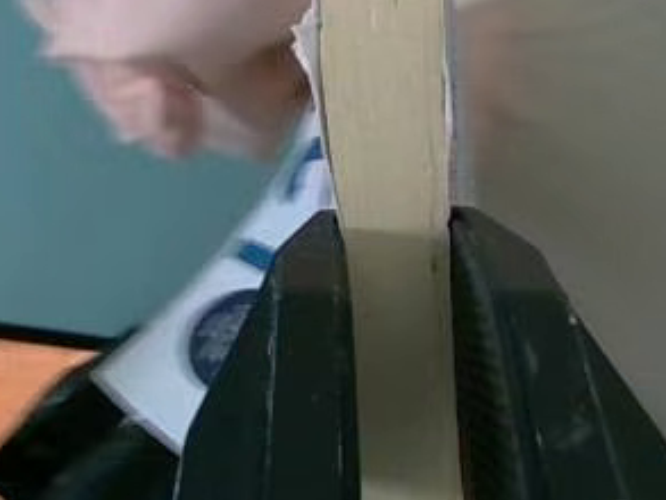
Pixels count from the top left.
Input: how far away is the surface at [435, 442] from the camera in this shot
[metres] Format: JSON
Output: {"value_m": 0.100}
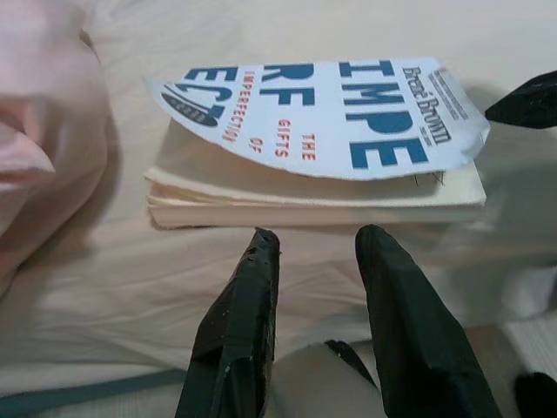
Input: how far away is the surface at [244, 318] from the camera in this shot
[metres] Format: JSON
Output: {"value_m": 0.067}
